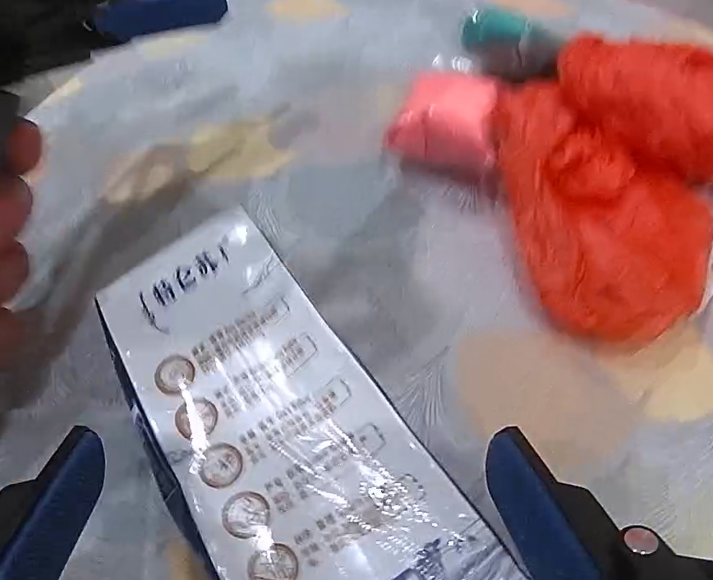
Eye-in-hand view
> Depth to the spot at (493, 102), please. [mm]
~197 millimetres
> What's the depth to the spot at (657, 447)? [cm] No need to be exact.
~14 centimetres
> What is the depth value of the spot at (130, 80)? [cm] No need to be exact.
~31 centimetres
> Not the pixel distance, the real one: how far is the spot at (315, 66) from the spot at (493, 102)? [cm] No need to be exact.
~13 centimetres
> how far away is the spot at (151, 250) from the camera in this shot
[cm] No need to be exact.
~21 centimetres
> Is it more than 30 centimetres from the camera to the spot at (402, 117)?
No
